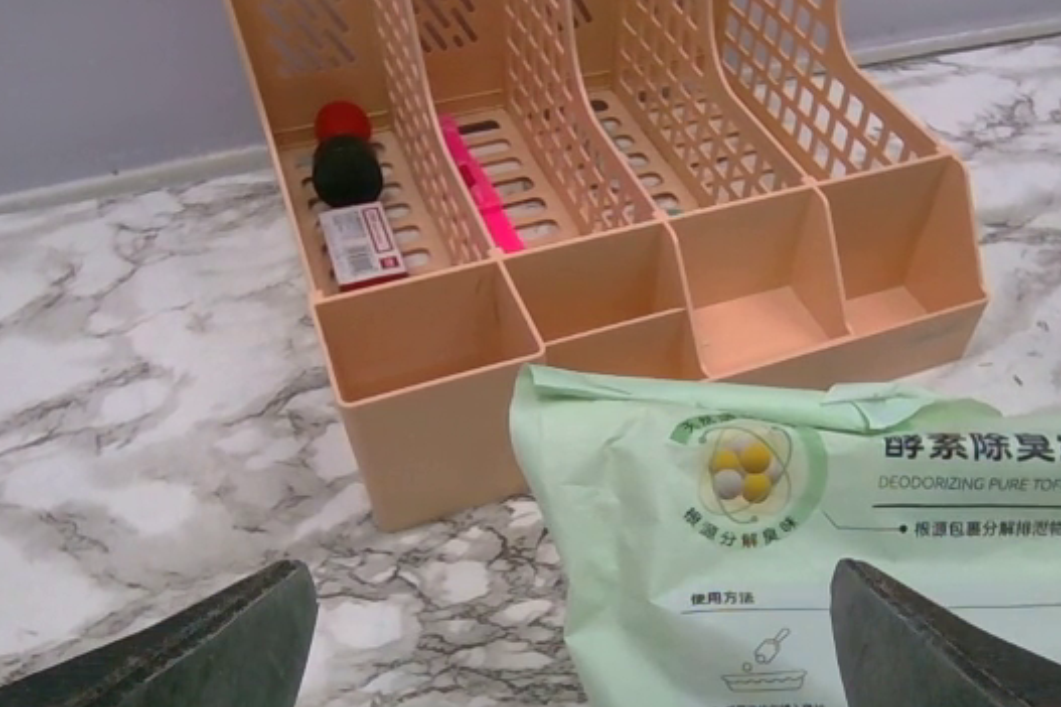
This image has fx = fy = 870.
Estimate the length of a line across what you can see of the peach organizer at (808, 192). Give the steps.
Actual size ~ 34.3 cm
Edges: (303, 255), (883, 94)
Size in the image = sqrt((883 - 303)**2 + (255 - 94)**2) = 602 px
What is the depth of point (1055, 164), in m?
0.597
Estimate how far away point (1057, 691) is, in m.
0.089
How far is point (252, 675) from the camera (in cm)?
12.3
